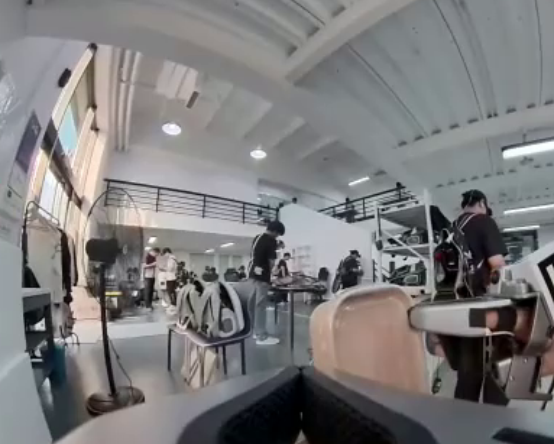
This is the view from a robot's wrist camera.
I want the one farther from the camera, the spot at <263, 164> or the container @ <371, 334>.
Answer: spot at <263, 164>
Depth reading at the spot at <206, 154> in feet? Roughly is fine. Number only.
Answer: 20
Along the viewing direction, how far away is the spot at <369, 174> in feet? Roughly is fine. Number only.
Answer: 20
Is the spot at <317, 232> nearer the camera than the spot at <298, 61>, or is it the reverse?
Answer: spot at <298, 61>
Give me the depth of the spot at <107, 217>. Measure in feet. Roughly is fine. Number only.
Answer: 16
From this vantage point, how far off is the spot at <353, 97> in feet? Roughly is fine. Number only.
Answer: 7
